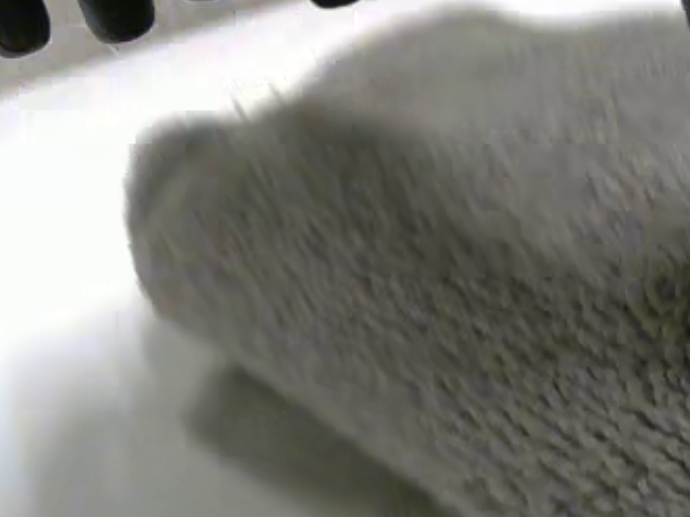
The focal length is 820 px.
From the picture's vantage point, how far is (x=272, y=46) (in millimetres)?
587

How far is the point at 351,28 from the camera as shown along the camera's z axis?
597mm

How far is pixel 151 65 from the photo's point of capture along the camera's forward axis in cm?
60.4

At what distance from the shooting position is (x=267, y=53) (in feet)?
1.90

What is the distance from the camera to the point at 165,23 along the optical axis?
25.54 inches

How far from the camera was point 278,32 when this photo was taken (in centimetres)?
61.5

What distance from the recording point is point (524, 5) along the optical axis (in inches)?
21.73

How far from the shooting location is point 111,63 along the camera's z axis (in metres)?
0.62
